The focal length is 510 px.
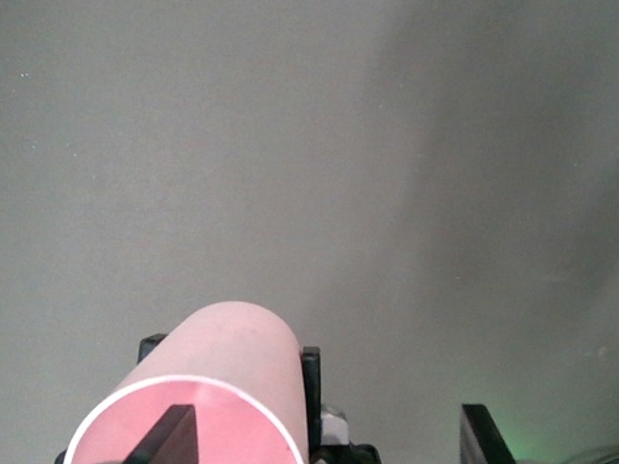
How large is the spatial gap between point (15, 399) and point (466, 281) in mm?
569

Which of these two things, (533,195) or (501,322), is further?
(501,322)

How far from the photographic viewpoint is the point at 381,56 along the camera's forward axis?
481 mm

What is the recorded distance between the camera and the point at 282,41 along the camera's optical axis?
47.5cm

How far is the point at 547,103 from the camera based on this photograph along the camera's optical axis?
496 millimetres

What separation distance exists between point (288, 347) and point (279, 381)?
0.04 m

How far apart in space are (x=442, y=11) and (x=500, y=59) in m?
0.07

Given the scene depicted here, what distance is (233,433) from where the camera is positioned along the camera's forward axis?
0.21m

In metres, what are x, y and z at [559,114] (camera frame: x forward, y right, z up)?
(0.500, 0.255, 0.121)

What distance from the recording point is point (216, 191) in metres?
0.53

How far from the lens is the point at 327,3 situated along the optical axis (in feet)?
1.51

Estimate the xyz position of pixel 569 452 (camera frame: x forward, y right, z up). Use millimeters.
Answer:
(695, 380, -323)

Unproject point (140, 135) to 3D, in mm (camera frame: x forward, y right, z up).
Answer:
(507, -162, 93)

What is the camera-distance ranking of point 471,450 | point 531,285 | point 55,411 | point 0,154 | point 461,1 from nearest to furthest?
point 471,450 < point 461,1 < point 0,154 < point 531,285 < point 55,411

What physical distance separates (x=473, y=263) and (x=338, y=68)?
10.40 inches

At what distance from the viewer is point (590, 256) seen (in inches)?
22.09

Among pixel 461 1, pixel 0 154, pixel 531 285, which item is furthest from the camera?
pixel 531 285

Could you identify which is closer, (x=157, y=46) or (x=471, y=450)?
(x=471, y=450)

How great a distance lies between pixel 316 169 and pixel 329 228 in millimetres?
66

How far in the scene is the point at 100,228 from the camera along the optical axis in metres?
0.55

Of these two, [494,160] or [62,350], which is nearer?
[494,160]

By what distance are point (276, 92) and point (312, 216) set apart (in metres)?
0.13

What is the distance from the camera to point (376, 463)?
0.753ft
